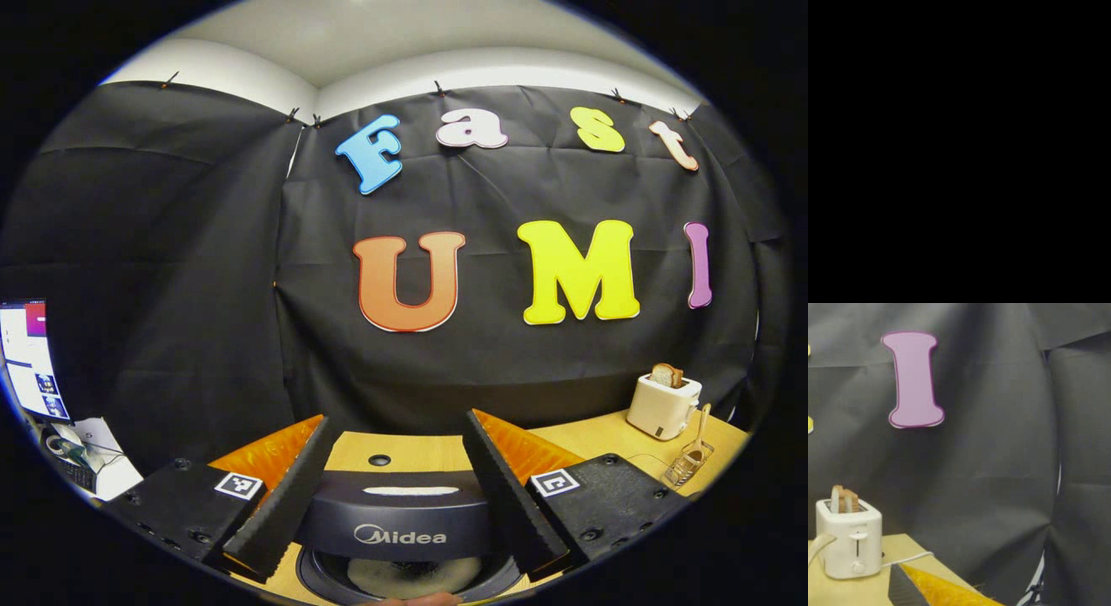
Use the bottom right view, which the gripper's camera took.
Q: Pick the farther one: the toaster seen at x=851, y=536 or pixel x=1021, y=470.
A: Pixel x=1021, y=470 is further.
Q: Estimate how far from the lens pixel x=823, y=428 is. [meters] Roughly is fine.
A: 0.69m or so.
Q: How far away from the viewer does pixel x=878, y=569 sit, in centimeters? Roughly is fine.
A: It's 56cm away.
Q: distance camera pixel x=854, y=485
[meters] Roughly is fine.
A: Its depth is about 0.73m.
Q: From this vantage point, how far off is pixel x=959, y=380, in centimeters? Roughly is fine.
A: Around 83cm.
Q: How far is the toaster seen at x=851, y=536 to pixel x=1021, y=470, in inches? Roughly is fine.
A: Somewhere around 22in.
